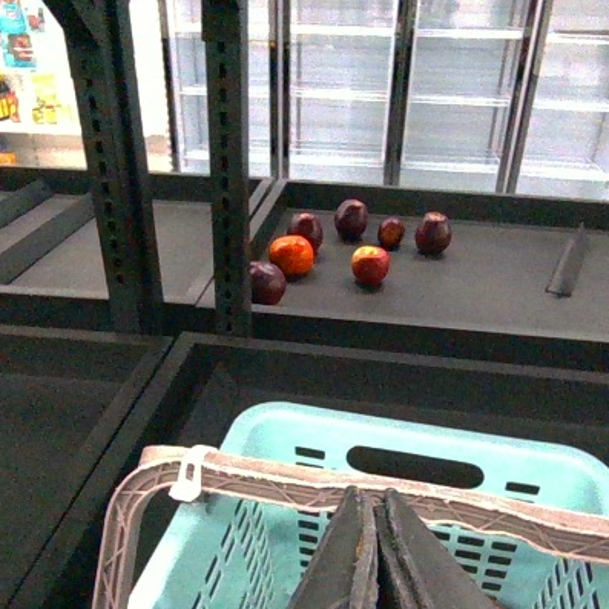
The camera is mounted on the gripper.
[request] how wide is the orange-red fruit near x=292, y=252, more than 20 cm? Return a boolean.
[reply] false
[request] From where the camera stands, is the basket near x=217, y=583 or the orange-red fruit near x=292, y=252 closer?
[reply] The basket is nearer.
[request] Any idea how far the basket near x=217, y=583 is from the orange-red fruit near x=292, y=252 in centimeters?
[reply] Roughly 89.3 cm.
